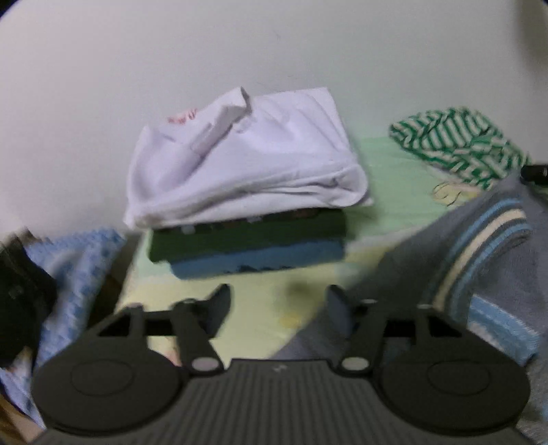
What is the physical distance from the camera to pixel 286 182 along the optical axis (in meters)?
0.187

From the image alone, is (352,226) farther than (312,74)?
No

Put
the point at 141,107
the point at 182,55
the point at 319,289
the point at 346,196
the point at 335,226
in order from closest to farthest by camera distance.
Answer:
the point at 346,196 < the point at 335,226 < the point at 319,289 < the point at 182,55 < the point at 141,107

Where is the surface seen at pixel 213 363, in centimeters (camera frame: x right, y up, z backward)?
(-1.9, -3.7, -6.0)

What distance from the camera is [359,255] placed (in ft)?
0.931

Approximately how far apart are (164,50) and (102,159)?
10.20 inches

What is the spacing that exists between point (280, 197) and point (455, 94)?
17.76 inches

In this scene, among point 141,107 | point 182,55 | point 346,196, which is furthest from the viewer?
point 141,107

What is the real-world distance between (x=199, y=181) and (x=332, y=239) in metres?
0.142

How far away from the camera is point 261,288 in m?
0.277

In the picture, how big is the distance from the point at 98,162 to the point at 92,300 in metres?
0.279

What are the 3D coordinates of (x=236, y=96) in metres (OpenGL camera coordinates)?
(-0.049, 0.140, -0.243)

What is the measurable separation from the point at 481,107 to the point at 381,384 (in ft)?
1.954

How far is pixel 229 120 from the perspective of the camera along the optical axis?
0.744ft

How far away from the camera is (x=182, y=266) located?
0.889ft

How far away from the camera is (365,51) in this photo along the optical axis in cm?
32.9

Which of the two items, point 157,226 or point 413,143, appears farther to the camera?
point 413,143

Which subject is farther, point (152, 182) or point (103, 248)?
point (103, 248)

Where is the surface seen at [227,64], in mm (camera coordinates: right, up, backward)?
(-86, 258, -335)

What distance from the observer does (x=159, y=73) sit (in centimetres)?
32.6

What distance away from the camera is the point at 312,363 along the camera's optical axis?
0.061m

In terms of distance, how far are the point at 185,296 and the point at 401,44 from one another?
50.8 cm

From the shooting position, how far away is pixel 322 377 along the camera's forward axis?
0.181 feet
